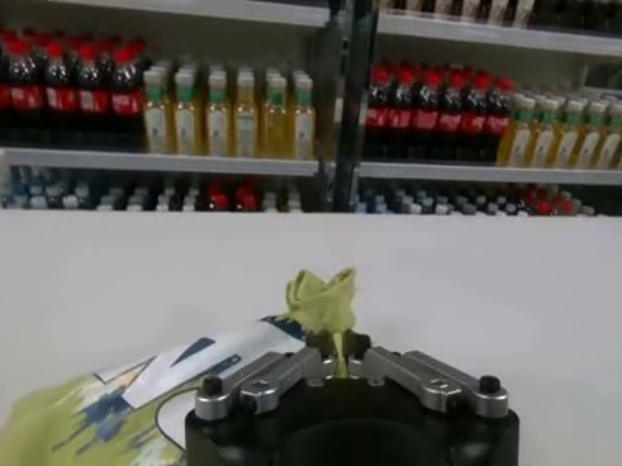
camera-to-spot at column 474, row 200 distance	139.3 cm
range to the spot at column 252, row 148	107.1 cm
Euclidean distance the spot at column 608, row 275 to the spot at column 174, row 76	101.5 cm
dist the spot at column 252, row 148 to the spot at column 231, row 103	12.4 cm
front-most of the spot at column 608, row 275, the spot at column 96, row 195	The spot at column 608, row 275
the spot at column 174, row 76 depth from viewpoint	106.1 cm
